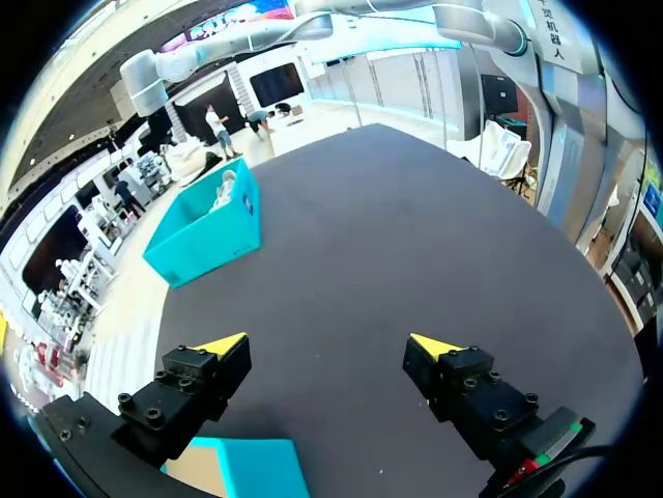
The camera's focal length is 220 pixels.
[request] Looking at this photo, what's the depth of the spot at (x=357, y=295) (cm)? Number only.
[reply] 34.9
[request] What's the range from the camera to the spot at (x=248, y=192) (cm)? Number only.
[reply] 57.5
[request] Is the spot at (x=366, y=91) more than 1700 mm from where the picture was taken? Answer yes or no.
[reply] yes
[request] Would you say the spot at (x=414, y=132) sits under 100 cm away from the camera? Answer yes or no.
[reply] no
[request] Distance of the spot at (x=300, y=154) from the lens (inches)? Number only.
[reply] 35.4
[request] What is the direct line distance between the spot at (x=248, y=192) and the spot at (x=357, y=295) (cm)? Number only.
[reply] 43.0
